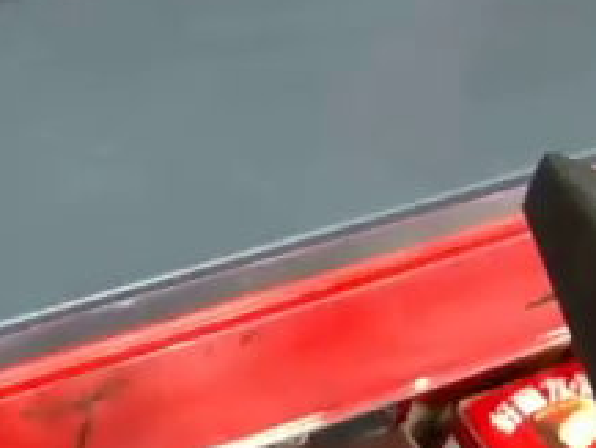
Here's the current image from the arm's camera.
In the actual world, the spot at pixel <284, 119> is how far from the spot at pixel <210, 127>?
Answer:
2.1 centimetres.
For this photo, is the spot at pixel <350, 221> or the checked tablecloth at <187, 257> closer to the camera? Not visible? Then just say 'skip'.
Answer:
skip
Depth to the shelf at <53, 23>, please. Not visible? Then just say 'skip'.
Answer:
26.7 centimetres.
distance from camera to the spot at pixel <369, 133>?
Answer:
25.1 centimetres.
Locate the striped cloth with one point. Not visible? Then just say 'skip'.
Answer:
skip
